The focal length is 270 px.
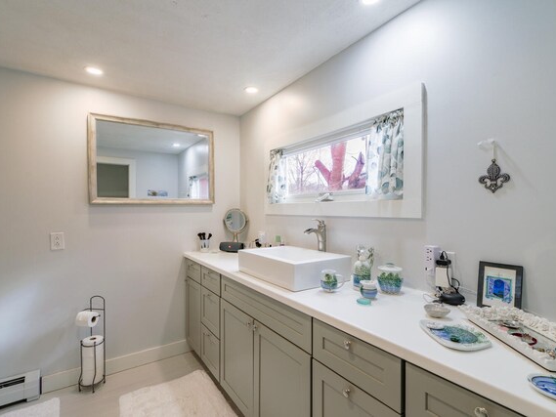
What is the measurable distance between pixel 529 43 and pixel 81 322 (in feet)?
9.64

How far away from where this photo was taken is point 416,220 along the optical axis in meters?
1.42

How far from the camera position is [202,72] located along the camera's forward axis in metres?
2.05

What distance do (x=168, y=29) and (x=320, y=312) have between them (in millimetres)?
1711

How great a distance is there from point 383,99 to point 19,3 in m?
1.95

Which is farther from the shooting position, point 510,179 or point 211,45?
point 211,45

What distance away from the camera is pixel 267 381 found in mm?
1455

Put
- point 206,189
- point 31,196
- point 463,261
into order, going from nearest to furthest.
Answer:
point 463,261 → point 31,196 → point 206,189

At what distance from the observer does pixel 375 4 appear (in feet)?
4.59

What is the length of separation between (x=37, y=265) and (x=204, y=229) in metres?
1.31

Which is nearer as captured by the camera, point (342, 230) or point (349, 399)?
point (349, 399)

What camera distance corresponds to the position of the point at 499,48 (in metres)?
1.14

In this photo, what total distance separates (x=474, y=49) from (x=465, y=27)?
0.37 feet

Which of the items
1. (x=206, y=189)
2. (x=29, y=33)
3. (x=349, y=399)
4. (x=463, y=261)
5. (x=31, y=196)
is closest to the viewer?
(x=349, y=399)

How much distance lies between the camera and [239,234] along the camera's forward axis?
9.56ft

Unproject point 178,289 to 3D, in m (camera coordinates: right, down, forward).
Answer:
(-0.95, 0.77, 2.60)

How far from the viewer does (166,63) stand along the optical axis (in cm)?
192

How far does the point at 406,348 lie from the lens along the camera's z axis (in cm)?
83

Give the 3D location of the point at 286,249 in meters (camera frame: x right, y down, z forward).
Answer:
(0.07, 0.31, 2.10)

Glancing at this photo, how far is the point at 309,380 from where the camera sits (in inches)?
46.6

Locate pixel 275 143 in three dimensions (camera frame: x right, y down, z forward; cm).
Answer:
(-3, -58, 242)

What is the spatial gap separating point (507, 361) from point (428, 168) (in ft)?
2.86

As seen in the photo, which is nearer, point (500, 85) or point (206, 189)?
point (500, 85)
